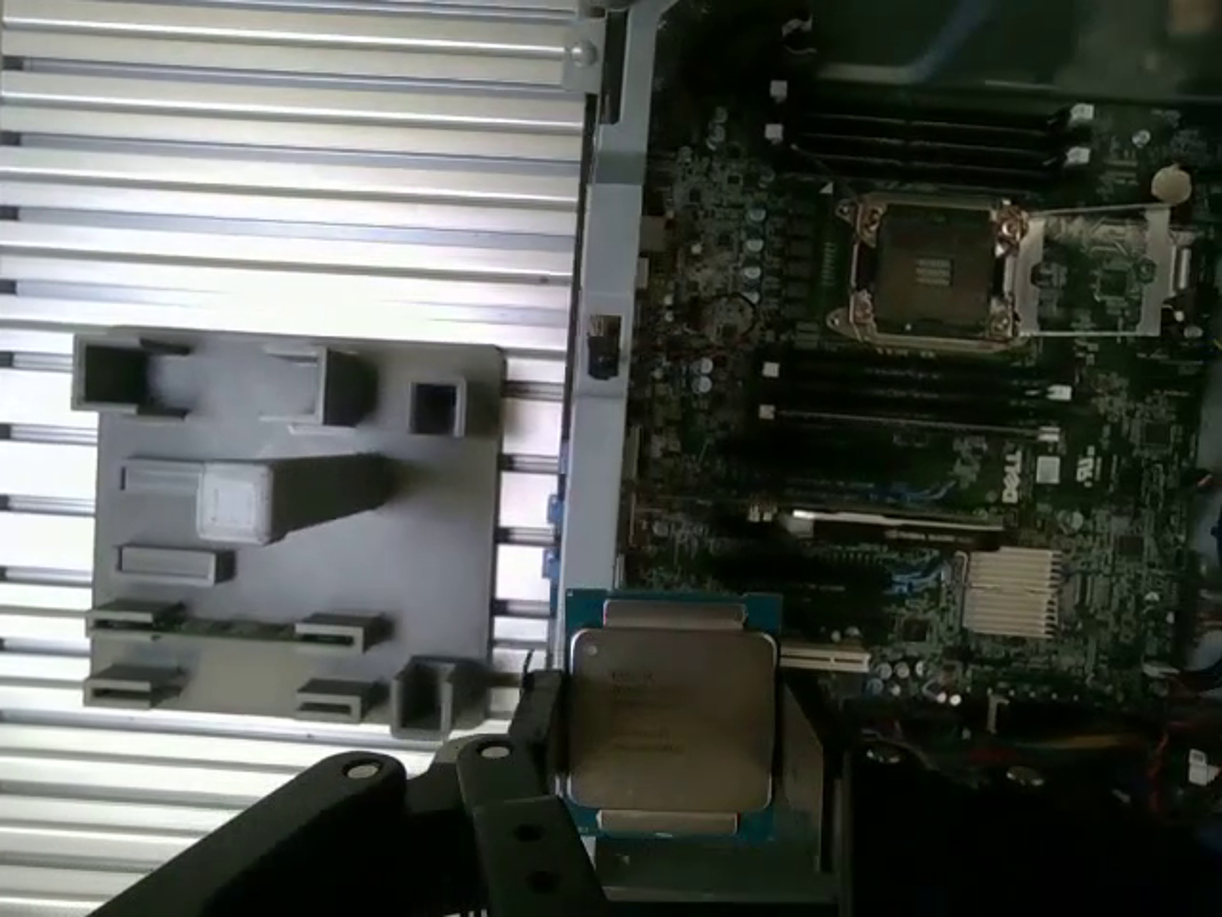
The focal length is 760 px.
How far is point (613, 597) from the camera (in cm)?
16.0
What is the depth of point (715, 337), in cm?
38.1
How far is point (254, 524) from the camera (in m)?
0.27
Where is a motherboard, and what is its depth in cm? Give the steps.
Pixel: (927, 344)
Edges: (901, 699), (948, 92)
Span in pixels = √((948 − 901)² + (699 − 92)²) = 609 px
Actual span ≈ 30.9 cm
Depth = focal length × actual span / span in pixels = 760 × 30.9 / 609 = 38.6 cm
